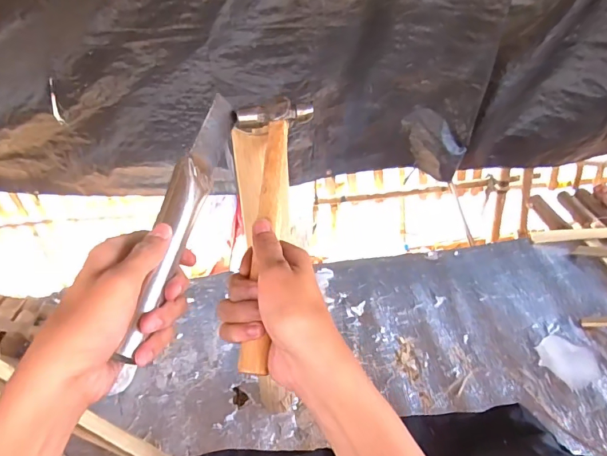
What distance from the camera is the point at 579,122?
50.06 inches

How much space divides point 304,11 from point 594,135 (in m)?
0.934

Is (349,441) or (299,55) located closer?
(349,441)

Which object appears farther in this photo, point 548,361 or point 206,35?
point 206,35

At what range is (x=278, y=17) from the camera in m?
1.038

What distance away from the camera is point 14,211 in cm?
164.0

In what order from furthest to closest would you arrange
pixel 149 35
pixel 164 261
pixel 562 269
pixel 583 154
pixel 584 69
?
pixel 583 154, pixel 584 69, pixel 149 35, pixel 562 269, pixel 164 261

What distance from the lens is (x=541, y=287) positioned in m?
0.919

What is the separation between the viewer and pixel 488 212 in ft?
5.361

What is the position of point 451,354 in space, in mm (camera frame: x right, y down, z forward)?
(276, 236, 815)

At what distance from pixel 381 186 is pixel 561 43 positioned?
68.4 centimetres

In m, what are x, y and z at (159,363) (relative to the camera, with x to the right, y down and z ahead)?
(-0.282, 0.265, 0.828)

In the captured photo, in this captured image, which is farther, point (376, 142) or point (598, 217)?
point (376, 142)

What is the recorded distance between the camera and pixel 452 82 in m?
1.212

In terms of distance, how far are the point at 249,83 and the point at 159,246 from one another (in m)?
0.879

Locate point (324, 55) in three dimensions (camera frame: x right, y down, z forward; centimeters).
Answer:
(5.2, -44.1, 109.8)

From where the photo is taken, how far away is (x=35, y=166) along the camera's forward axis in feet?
4.551

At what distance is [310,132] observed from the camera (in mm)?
1319

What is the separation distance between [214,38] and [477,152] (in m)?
0.893

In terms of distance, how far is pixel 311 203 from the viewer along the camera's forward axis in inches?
60.76

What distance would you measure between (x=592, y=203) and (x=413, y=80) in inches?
22.98

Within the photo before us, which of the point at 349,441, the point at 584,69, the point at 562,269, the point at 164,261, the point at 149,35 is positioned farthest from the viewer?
the point at 584,69

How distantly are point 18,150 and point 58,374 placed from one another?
1340 mm
